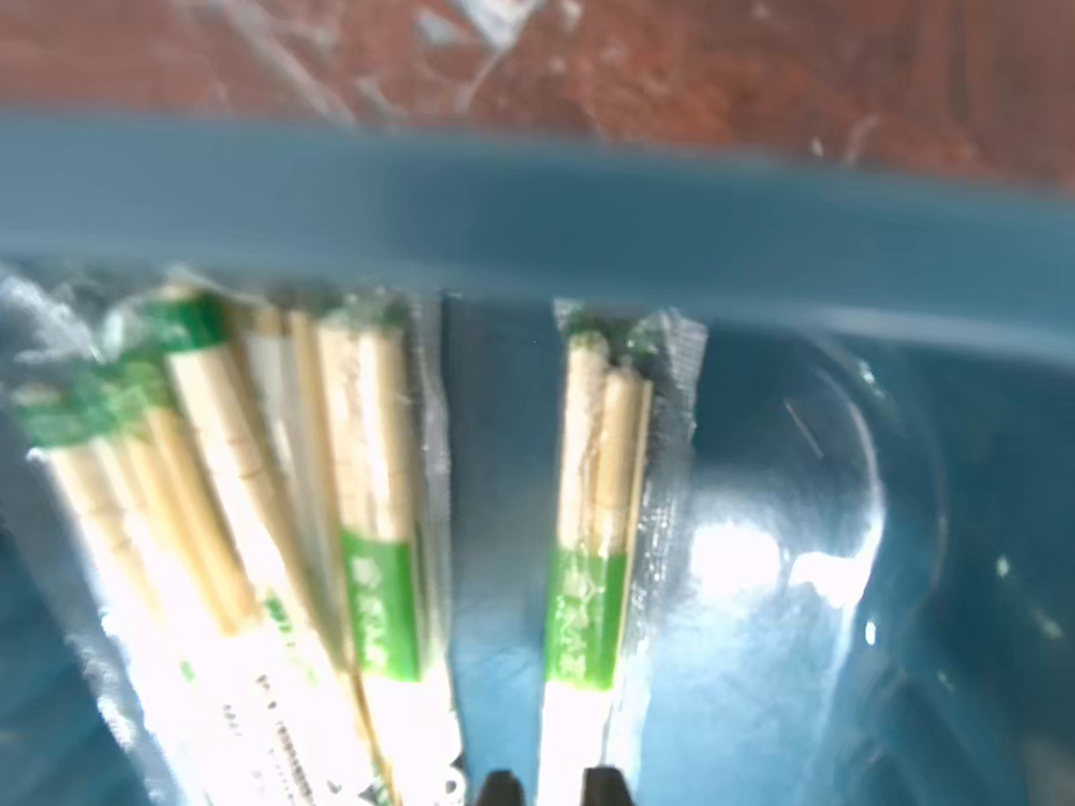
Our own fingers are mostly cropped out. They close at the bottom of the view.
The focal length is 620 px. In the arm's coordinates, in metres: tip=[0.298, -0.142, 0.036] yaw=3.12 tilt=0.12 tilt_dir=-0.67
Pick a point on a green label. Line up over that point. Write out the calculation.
Green label: at (584, 613)
Where the gripper would land: (562, 711)
Offset right in the picture ≈ 0.004 m
Offset up in the picture ≈ 0.020 m
Picture right, in the arm's axes = (cos(yaw), sin(yaw)) = (cos(3.12), sin(3.12)) = (-1.000, 0.022)
Picture up, in the arm's axes = (-sin(yaw), cos(yaw)) = (-0.022, -1.000)
Move = offset right × picture right + offset up × picture up = 0.004 × (-1.000, 0.022) + 0.020 × (-0.022, -1.000) = (-0.004, -0.020) m
Goal = tip + move = (0.298, -0.142) + (-0.004, -0.020) = (0.294, -0.162) m
Distance to move = √((-0.004)² + (-0.020)²) = 0.02040 m
Already lined up (within 0.02 m)? 0.02040 ≥ 0.02, so no
